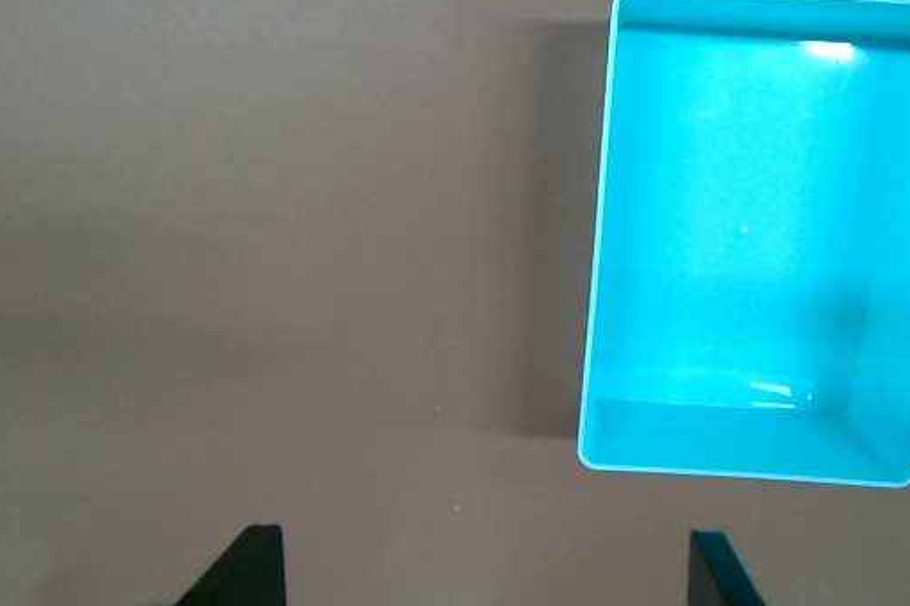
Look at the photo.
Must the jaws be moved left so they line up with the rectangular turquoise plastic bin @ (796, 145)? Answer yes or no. no
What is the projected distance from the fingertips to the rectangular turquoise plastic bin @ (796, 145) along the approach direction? 37.2cm
